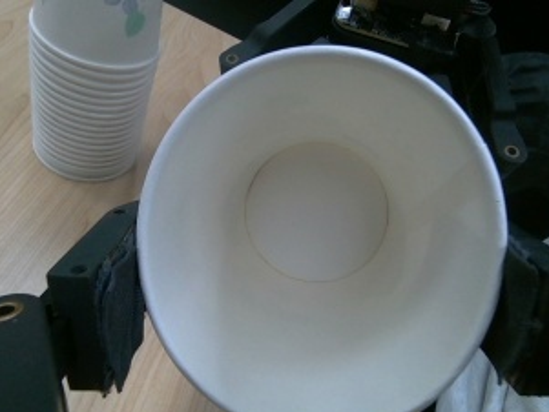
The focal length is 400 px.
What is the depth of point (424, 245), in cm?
9.8
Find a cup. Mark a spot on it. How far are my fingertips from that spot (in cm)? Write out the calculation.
Where the fingertips would meet: pixel (290, 225), depth ≈ 11.2 cm
Cup: pixel (316, 247), depth ≈ 13.3 cm
Ahead = object depth − fingertip depth = 13.3 − 11.2 = 2.1 cm
Right of the fingertips ≈ 1.1 cm
Down from the fingertips ≈ 0.7 cm
Distance = √(ahead² + right² + down²) = √(2.1² + 1.1² + 0.7²) = 2.5 cm
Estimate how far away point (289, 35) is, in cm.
16.0
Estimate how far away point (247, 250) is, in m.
0.131
